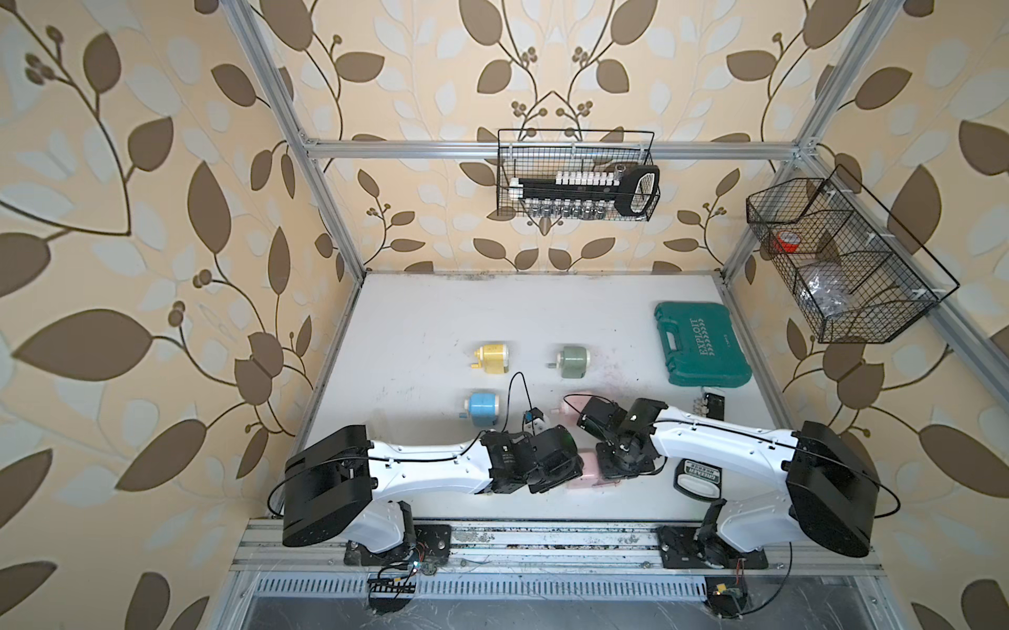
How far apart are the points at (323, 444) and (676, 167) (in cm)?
97.4
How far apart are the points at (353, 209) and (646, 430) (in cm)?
95.7
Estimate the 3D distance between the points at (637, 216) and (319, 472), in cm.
79.5
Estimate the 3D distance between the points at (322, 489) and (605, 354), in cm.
75.2
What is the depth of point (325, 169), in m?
1.00
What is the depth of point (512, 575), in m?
0.72
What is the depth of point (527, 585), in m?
0.72
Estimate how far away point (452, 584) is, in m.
0.72
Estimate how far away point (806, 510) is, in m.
0.43
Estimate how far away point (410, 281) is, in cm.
122.4
